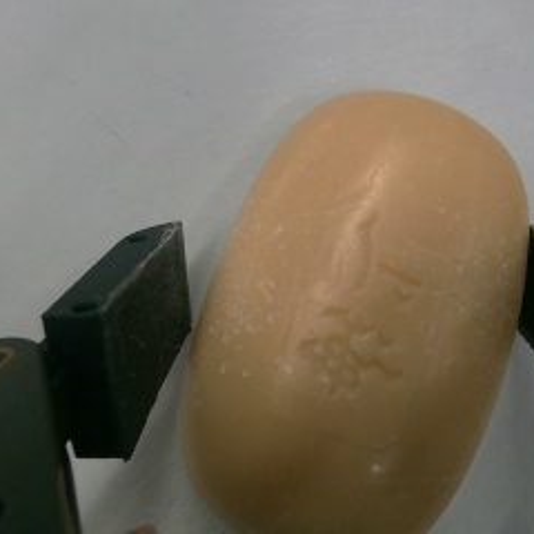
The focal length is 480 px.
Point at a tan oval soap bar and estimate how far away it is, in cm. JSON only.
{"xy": [357, 328], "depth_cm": 7.6}
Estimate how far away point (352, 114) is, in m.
0.088
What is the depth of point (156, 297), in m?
0.083
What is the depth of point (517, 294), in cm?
8.8
